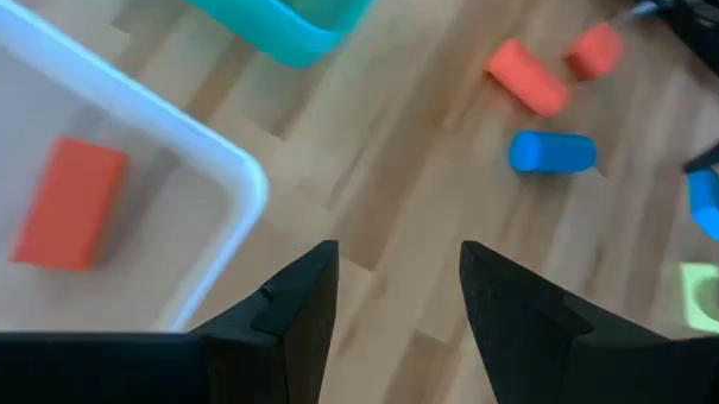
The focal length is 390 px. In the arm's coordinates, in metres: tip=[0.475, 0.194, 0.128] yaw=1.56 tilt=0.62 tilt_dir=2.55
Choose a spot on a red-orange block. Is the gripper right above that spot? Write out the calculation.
Red-orange block: pixel (84, 170)
Spot straight below the gripper: (308, 258)
Error right in the image: about -0.113 m
Error up in the image: about 0.042 m
Image right, in the arm's axes = (cos(yaw), sin(yaw)) = (cos(1.56), sin(1.56)) = (0.011, 1.000)
Image up, in the arm's axes = (-sin(yaw), cos(yaw)) = (-1.000, 0.011)
Move = error right * image right + error up * image up = -0.113 * (0.011, 1.000) + 0.042 * (-1.000, 0.011) = (-0.043, -0.113) m
Goal = tip + move = (0.475, 0.194) + (-0.043, -0.113) = (0.432, 0.081) m
Length of the move = sqrt((-0.043)^2 + (-0.113)^2) = 0.121 m
Lined up (within 0.02 m)? 0.121 >= 0.02, so no
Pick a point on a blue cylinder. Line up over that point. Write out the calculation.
Blue cylinder: pixel (547, 152)
Spot straight below the gripper: (308, 258)
Error right in the image: about 0.169 m
Error up in the image: about 0.077 m
Image right, in the arm's axes = (cos(yaw), sin(yaw)) = (cos(1.56), sin(1.56)) = (0.011, 1.000)
Image up, in the arm's axes = (-sin(yaw), cos(yaw)) = (-1.000, 0.011)
Move = error right * image right + error up * image up = 0.169 * (0.011, 1.000) + 0.077 * (-1.000, 0.011) = (-0.075, 0.170) m
Goal = tip + move = (0.475, 0.194) + (-0.075, 0.170) = (0.400, 0.364) m
Length of the move = sqrt((-0.075)^2 + 0.170^2) = 0.186 m
Lined up before moving (within 0.02 m)? 0.186 >= 0.02, so no
